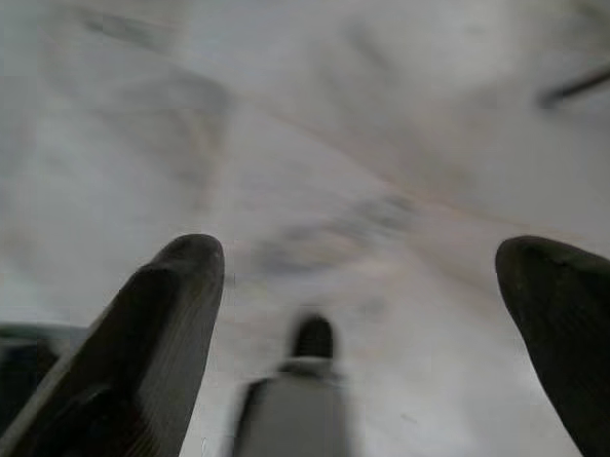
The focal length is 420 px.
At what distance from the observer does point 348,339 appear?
658 mm

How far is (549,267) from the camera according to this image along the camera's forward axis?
0.080 m

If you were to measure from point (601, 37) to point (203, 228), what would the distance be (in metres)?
0.765

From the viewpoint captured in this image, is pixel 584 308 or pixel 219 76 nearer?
pixel 584 308

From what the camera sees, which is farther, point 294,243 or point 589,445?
point 294,243

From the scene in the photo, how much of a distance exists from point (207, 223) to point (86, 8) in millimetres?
448

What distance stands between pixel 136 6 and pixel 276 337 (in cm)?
62.2

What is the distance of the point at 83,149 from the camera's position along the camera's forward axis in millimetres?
726

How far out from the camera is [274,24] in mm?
710

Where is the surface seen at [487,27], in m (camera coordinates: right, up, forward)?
(0.314, 0.348, 0.713)

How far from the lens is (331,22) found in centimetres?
70.5

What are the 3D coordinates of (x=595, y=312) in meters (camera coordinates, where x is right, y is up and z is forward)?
(0.047, -0.014, 0.069)

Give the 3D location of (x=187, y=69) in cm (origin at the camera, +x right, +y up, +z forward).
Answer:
(-20.7, 27.9, 71.4)

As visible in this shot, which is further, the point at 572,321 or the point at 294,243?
the point at 294,243

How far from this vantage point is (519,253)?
0.090 m

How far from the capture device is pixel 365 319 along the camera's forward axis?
25.93 inches

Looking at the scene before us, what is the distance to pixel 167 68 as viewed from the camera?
2.349 ft

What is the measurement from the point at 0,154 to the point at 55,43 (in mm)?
223

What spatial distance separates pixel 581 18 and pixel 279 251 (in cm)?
66.5

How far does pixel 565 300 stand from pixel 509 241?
2.4cm

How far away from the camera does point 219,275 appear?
99 mm
